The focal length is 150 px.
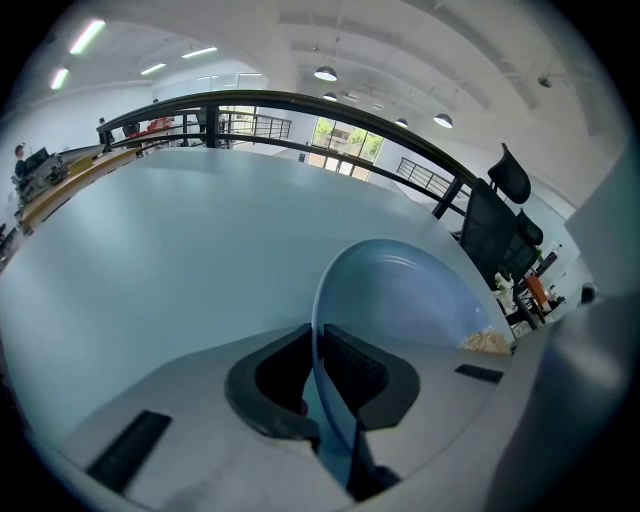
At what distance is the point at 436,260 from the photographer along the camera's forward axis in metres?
0.19

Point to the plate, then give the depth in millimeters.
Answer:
(401, 290), 159 millimeters

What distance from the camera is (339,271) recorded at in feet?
0.48

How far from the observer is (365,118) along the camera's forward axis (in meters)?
0.51

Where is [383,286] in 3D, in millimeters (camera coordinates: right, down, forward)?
(75, 42, 157)

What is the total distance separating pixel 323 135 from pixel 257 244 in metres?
6.76

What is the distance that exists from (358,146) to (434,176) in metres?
3.13

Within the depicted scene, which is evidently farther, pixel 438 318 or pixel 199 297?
pixel 438 318

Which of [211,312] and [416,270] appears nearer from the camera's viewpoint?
[211,312]

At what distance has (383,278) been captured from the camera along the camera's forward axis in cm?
16.3

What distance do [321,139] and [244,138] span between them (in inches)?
239.68

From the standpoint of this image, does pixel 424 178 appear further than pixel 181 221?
Yes

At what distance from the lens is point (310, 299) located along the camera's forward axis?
13.8 cm

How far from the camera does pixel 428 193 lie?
71.2cm

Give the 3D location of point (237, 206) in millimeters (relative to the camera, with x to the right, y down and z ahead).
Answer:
(-124, -67, 216)

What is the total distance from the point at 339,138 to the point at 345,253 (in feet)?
22.18

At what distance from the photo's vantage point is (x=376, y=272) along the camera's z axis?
0.17m

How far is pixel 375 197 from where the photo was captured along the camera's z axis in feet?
1.36
